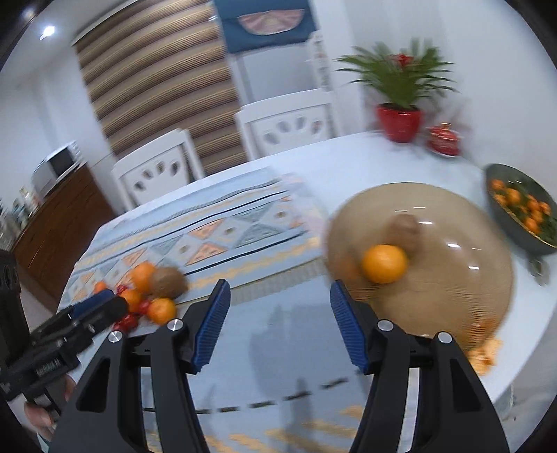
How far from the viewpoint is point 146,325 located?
0.278 metres

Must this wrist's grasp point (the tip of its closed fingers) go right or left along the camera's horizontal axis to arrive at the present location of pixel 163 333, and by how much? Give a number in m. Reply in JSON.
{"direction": "left", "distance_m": 0.045}

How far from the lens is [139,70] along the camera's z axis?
1.113 metres

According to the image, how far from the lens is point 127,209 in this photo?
2.424 ft

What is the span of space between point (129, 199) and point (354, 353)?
37.19 inches

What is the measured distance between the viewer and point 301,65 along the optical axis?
91.8cm

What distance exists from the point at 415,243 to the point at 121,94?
83.96 inches

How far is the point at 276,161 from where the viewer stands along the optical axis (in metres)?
0.610

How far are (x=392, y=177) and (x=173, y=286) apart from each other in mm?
494

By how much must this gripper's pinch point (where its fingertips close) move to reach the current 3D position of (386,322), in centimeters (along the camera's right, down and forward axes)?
(4.4, 0.2, -5.4)

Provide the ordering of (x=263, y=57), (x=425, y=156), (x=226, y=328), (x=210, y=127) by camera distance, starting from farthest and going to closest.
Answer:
1. (x=210, y=127)
2. (x=263, y=57)
3. (x=425, y=156)
4. (x=226, y=328)

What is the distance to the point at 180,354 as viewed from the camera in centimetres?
6.1

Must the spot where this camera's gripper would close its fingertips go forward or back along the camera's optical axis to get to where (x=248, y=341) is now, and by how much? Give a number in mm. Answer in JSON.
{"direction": "forward", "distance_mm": 108}

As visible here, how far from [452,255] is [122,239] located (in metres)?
0.721

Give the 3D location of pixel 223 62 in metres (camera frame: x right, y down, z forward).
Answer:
(-0.444, -1.349, 1.307)

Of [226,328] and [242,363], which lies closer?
[242,363]

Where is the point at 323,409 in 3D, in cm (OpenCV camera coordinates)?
(4.6, 18.1, 15.8)

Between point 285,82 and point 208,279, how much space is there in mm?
1106

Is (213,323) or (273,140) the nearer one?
(213,323)

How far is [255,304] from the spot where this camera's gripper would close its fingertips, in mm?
162

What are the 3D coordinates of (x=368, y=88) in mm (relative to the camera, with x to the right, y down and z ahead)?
(310, -486, 575)

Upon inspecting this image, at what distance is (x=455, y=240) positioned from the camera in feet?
0.825

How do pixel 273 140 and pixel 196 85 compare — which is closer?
pixel 273 140

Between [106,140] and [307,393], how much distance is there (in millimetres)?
2229

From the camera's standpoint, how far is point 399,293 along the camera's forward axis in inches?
9.53

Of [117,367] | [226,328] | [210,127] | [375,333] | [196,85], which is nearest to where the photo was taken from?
[117,367]

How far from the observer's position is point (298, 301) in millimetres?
264
